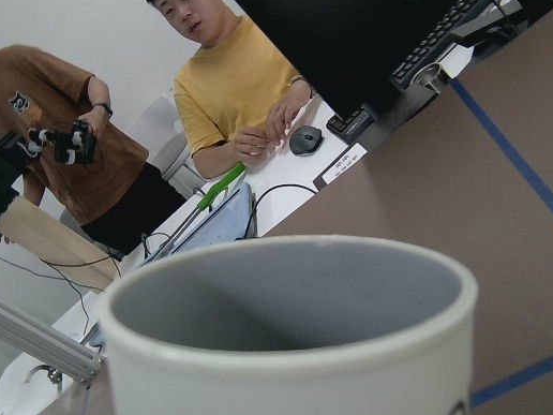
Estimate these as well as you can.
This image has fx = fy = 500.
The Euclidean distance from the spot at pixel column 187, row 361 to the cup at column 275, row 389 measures 1.6 cm.
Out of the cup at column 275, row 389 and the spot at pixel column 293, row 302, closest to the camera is the cup at column 275, row 389.
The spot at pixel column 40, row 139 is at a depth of 145.8 cm.
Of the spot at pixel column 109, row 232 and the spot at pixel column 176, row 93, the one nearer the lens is the spot at pixel column 176, row 93.
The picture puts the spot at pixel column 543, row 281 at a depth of 38.3 cm.
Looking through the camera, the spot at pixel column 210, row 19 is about 142.0 cm away.
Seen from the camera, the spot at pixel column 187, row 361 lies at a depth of 8.3 cm.
